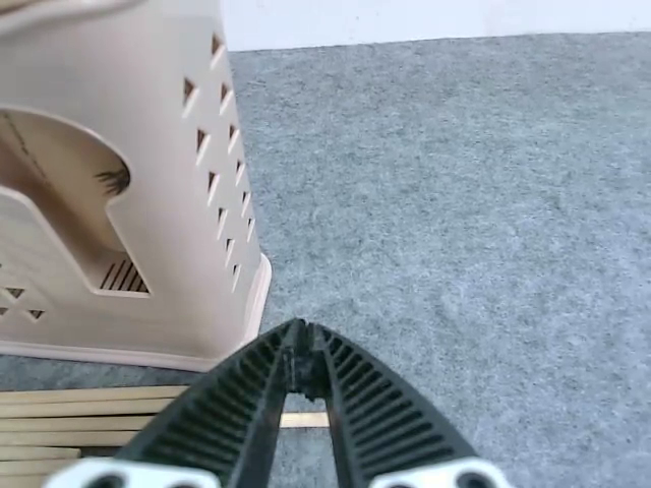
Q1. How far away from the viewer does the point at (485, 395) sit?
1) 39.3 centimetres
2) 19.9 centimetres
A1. 2)

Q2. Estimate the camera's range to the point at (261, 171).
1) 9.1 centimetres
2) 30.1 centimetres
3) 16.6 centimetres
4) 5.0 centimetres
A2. 2)

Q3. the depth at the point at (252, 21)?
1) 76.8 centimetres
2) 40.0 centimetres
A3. 2)

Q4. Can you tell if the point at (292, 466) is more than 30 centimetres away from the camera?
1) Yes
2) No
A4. 2)

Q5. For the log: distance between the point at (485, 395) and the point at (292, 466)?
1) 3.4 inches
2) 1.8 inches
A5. 1)

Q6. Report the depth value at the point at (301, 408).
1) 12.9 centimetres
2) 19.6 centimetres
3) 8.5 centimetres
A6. 2)

